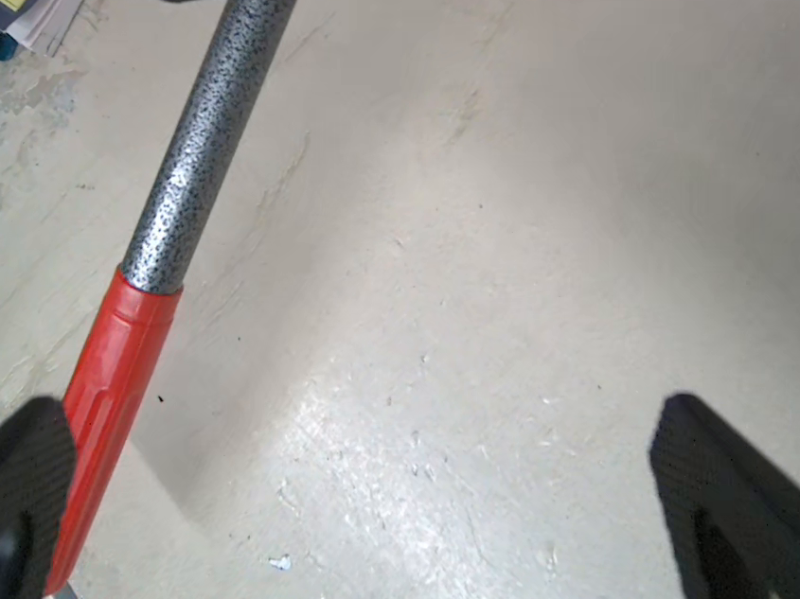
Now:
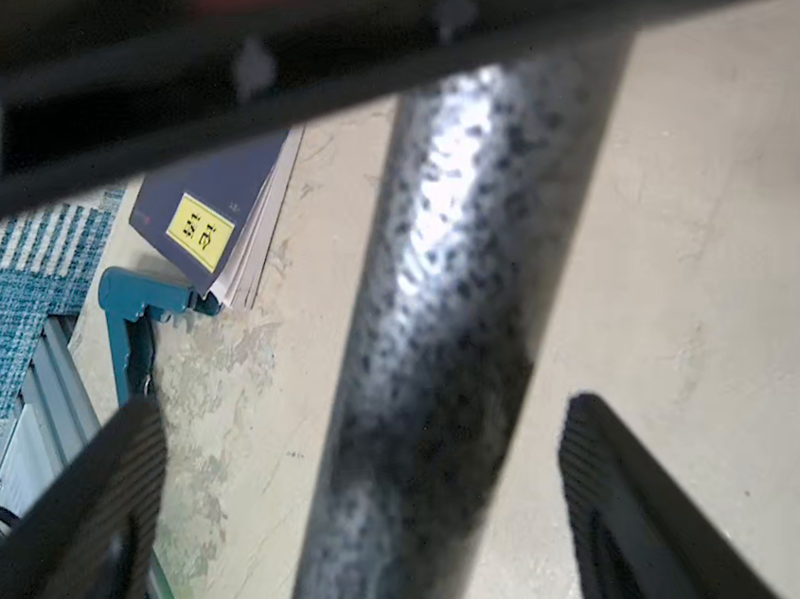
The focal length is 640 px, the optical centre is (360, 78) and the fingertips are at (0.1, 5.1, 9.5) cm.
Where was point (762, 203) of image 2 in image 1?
[546, 9]
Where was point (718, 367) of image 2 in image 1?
[482, 121]
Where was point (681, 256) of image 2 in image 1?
[473, 41]
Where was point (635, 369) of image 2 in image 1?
[419, 120]
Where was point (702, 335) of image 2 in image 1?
[475, 98]
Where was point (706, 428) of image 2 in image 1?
[463, 163]
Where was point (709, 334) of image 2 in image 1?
[481, 98]
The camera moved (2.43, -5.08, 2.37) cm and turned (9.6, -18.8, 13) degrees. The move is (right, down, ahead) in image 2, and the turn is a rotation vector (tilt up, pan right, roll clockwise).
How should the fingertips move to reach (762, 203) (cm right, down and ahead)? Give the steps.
Same point in image 1: (546, 9)
Lens distortion: small, but non-square pixels can throw off triangulation
Estimated depth ≈ 21.5 cm
Right of the camera ≈ 13.5 cm
Down from the camera ≈ 3.9 cm
Offset = (right, down, depth) − fingertips = (13.5, 3.9, 21.5) − (0.1, 5.1, 9.5) = (13.4, -1.2, 12.0) cm
Between the fingers? no
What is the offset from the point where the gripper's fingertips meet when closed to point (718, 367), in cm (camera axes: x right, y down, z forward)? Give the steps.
Same point in image 1: (482, 121)
Lens distortion: small, but non-square pixels can throw off triangulation
Estimated depth ≈ 21.1 cm
Right of the camera ≈ 11.8 cm
Down from the camera ≈ 8.9 cm
Offset = (right, down, depth) − fingertips = (11.8, 8.9, 21.1) − (0.1, 5.1, 9.5) = (11.7, 3.8, 11.6) cm
Between the fingers? no
